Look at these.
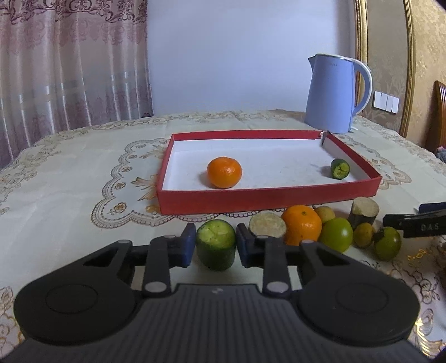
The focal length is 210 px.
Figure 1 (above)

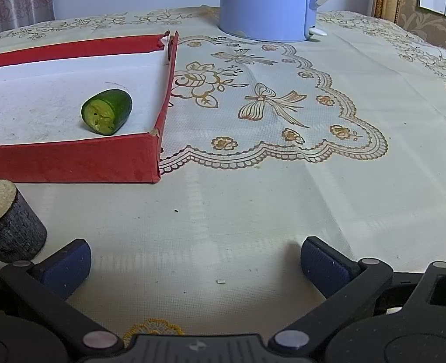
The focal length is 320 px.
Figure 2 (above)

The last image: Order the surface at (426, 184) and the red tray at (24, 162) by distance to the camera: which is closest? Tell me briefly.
The nearer one is the red tray at (24, 162).
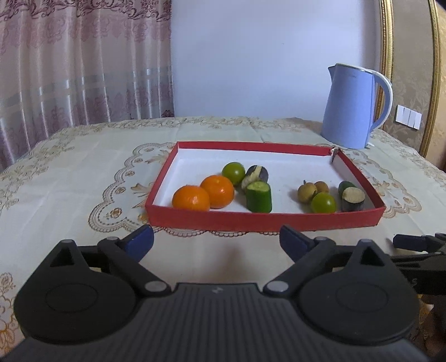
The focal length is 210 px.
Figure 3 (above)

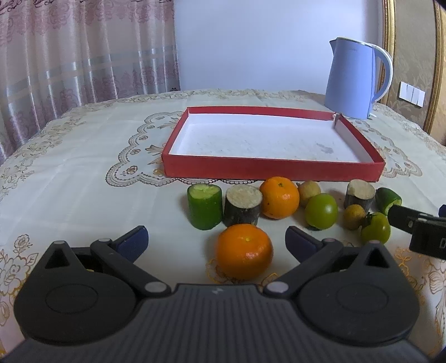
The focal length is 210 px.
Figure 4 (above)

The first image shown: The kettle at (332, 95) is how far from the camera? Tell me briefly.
Around 495 mm.
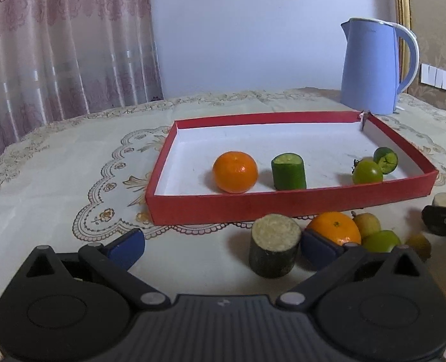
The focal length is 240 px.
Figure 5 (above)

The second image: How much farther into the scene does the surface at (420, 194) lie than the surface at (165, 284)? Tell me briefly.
That's about 54 mm.
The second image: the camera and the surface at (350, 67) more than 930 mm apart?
No.
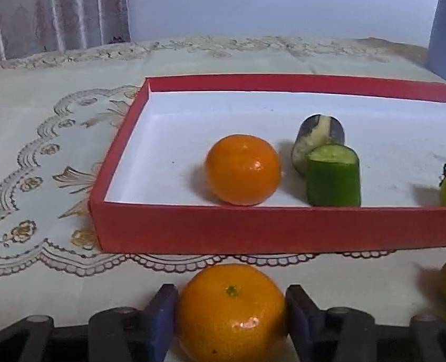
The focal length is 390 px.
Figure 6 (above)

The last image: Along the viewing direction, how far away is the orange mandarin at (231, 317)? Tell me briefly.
About 129 mm from the camera.
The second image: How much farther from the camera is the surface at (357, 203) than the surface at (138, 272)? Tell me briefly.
About 42 mm.
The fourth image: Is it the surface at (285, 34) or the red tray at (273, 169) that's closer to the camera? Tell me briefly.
The red tray at (273, 169) sits closer.
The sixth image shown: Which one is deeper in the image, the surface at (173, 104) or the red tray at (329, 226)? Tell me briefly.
That would be the surface at (173, 104).
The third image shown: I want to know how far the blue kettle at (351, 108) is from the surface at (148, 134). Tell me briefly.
551 mm or so.
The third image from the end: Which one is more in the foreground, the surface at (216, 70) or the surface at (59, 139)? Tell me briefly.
The surface at (59, 139), by the look of it.
